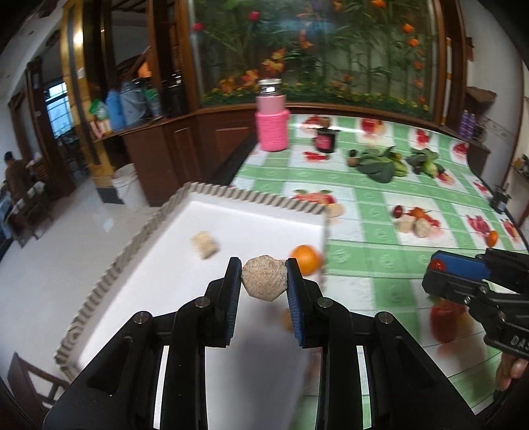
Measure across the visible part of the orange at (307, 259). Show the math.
Real size ~ 3.4 cm
Edges: (298, 246), (315, 271)
Size in pixels = sqrt((315 - 298)**2 + (271 - 246)**2) = 30 px
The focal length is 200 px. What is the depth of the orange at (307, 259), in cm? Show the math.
Distance from the camera = focal length * real size / size in pixels = 200 * 3.4 / 30 = 22.7 cm
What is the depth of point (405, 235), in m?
0.264
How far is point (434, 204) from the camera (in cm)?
31.2
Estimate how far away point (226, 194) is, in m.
0.311
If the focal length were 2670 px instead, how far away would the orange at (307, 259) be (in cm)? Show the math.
Distance from the camera = focal length * real size / size in pixels = 2670 * 3.4 / 30 = 302.6 cm
